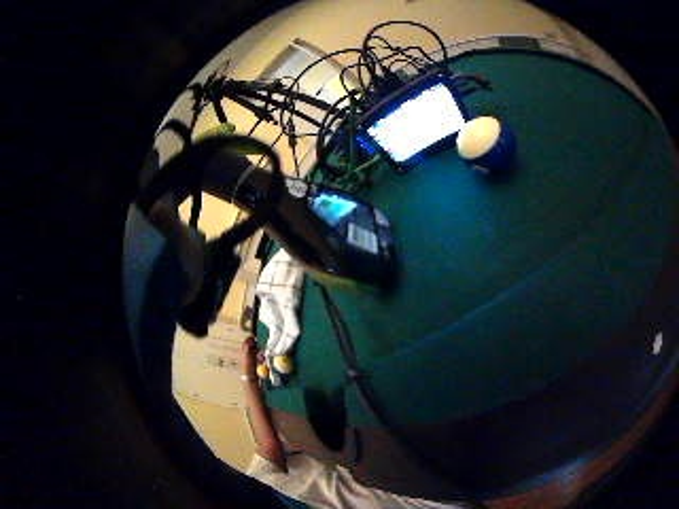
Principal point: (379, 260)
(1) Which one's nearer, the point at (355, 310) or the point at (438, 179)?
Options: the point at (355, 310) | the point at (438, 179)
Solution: the point at (438, 179)
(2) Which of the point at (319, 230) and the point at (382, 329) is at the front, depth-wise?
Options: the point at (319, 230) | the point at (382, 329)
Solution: the point at (319, 230)
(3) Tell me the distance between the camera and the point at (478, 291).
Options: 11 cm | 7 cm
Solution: 11 cm
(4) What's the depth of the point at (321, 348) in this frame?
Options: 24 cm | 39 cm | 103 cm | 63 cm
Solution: 24 cm
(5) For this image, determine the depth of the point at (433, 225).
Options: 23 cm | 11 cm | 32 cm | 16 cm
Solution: 16 cm
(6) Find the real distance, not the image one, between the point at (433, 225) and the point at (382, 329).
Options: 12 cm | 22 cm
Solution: 12 cm
